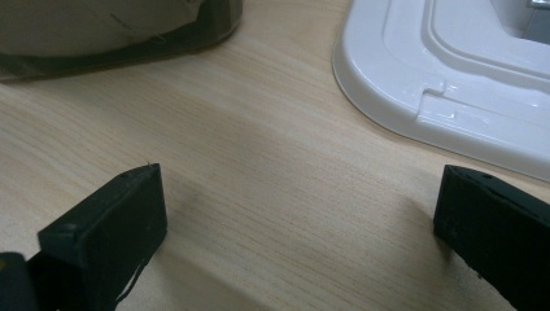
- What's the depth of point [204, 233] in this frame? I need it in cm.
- 9.7 cm from the camera.
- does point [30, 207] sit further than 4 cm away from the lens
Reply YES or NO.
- YES.
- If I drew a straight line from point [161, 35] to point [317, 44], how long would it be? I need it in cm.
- Straight line: 7.2 cm.
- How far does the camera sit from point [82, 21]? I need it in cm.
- The camera is 10.7 cm from point [82, 21].
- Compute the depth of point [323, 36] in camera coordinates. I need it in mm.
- That's 140 mm.
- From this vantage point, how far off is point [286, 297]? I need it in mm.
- The camera is 88 mm from point [286, 297].
